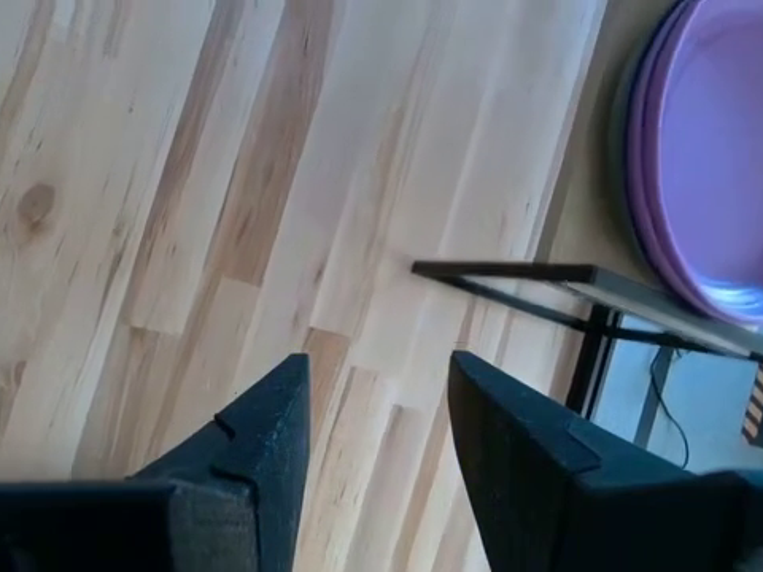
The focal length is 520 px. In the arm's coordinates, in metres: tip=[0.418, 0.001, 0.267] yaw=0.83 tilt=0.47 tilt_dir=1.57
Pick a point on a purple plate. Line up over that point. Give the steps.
Purple plate: at (736, 142)
Going straight down, the gripper lands at: (214, 295)
Gap right in the image ≈ 0.282 m
Gap up in the image ≈ 0.095 m
Image right, in the arm's axes = (cos(yaw), sin(yaw)) = (cos(0.83), sin(0.83)) = (0.675, 0.738)
Image up, in the arm's axes = (-sin(yaw), cos(yaw)) = (-0.738, 0.675)
Move = gap right · image right + gap up · image up = 0.282 · (0.675, 0.738) + 0.095 · (-0.738, 0.675) = (0.120, 0.272) m
New position = tip + move = (0.418, 0.001) + (0.120, 0.272) = (0.538, 0.273) m
Length of the move = √(0.120² + 0.272²) = 0.297 m
Lined up before moving (within 0.02 m)? 0.297 ≥ 0.02, so no
